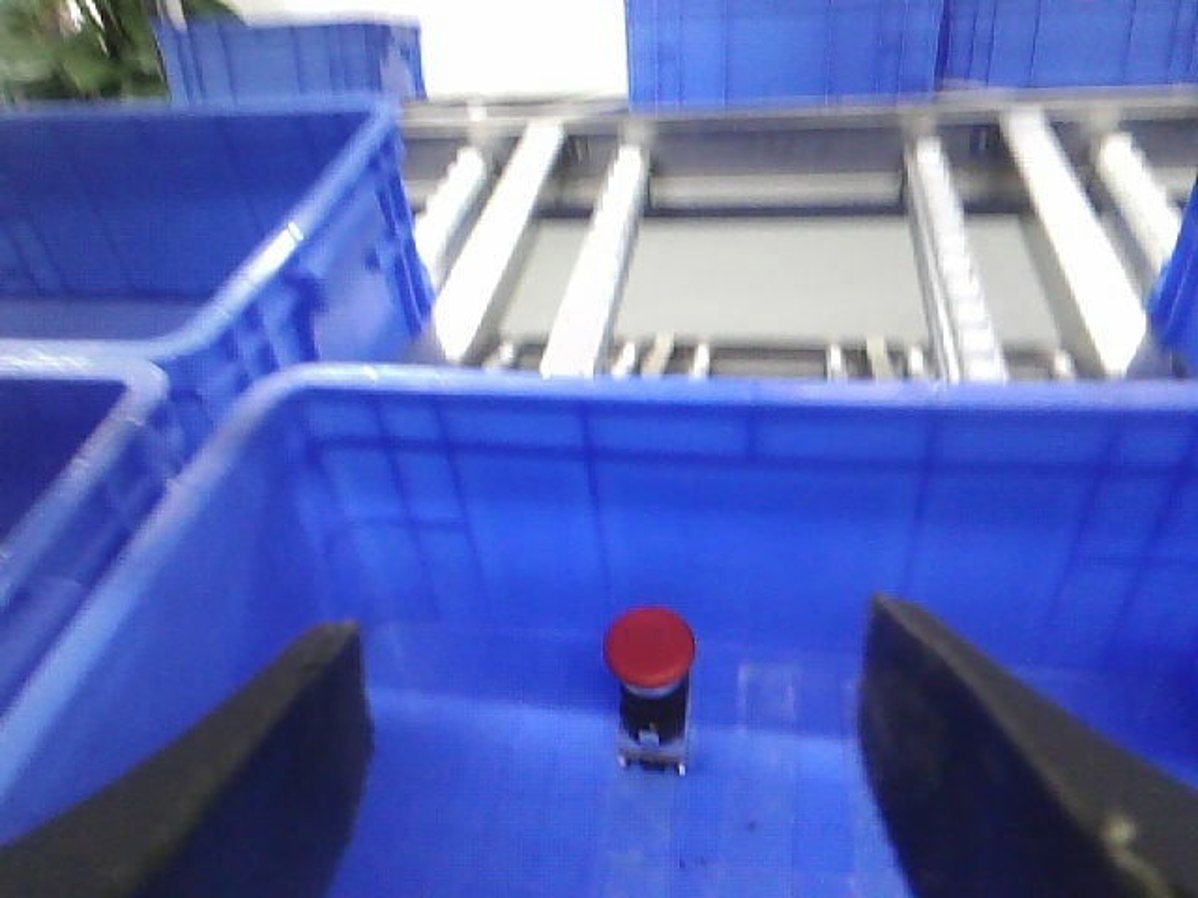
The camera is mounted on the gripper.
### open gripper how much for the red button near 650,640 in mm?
36 mm wide.

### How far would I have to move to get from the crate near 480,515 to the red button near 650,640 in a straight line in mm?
Roughly 100 mm in a straight line.

